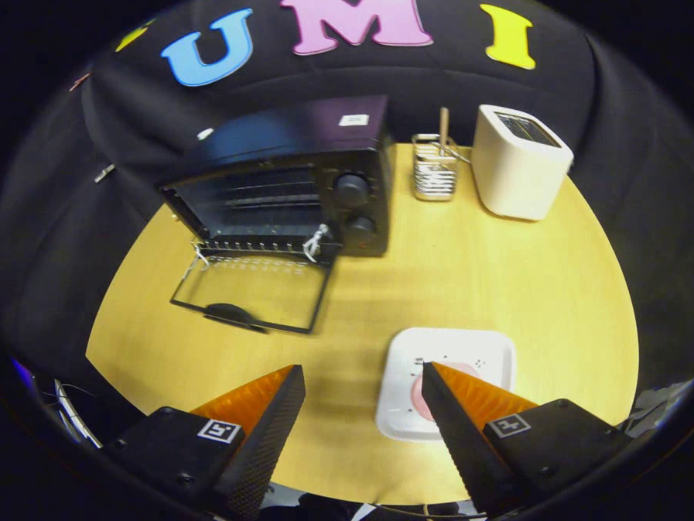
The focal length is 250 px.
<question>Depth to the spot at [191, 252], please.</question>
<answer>Estimated at 0.477 m.</answer>
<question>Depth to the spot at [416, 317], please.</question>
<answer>Estimated at 0.307 m.</answer>
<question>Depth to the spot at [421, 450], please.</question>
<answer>Estimated at 0.199 m.</answer>
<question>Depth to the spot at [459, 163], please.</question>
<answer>Estimated at 0.483 m.</answer>
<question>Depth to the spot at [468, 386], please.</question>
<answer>Estimated at 0.101 m.</answer>
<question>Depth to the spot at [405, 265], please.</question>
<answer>Estimated at 0.357 m.</answer>
